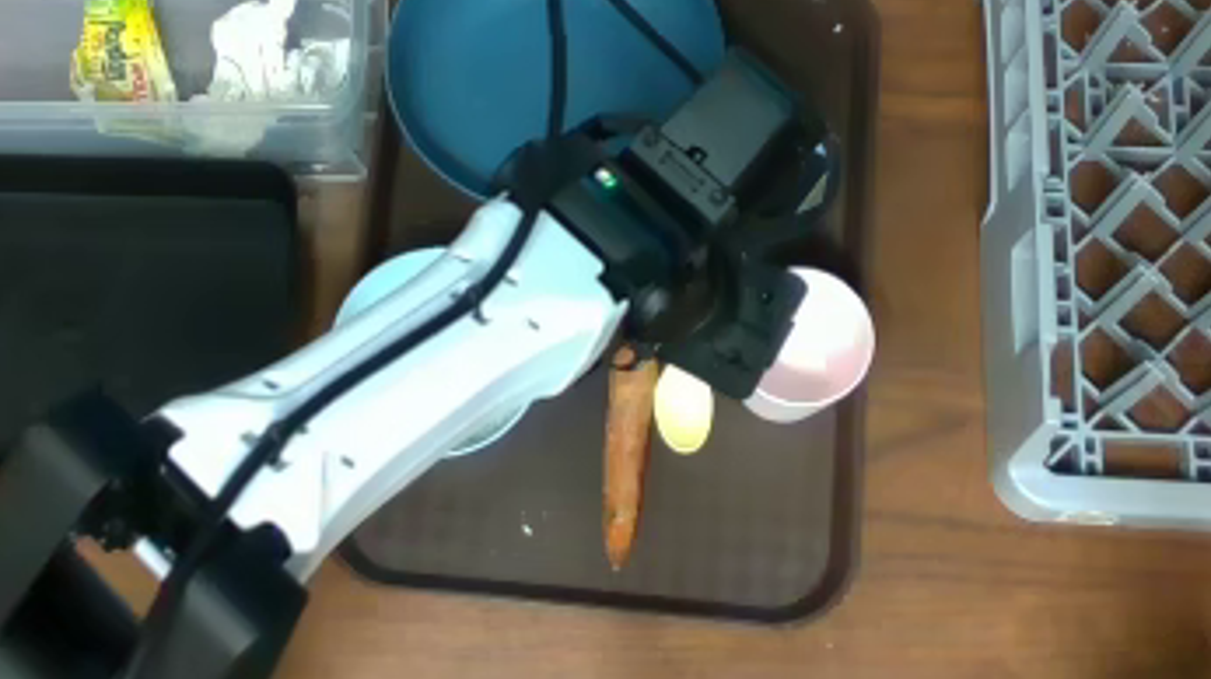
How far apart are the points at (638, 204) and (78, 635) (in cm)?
25.0
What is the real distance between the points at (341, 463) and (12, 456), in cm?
9.3
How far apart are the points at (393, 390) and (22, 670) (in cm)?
13.4
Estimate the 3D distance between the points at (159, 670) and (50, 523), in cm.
5.1
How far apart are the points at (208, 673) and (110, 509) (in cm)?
8.1
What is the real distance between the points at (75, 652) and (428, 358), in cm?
13.7
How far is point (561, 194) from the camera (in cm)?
58.7
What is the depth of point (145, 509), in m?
0.47
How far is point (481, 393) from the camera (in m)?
0.52
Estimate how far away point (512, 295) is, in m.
0.55
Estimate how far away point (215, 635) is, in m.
0.43
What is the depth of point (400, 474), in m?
0.51
